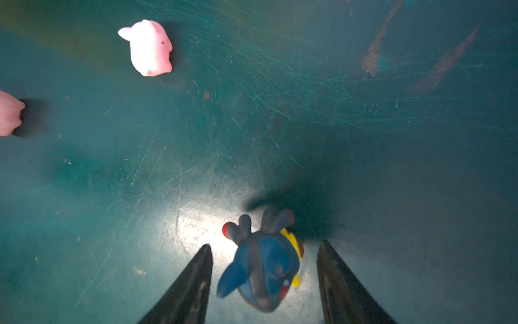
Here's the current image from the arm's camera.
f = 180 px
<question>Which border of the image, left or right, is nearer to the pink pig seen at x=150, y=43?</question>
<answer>left</answer>
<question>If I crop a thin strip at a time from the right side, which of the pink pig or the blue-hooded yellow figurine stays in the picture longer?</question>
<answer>the pink pig</answer>
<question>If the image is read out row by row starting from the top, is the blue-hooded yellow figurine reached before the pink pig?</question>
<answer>no</answer>
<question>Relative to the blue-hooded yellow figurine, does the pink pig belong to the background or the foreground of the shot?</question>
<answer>the background</answer>
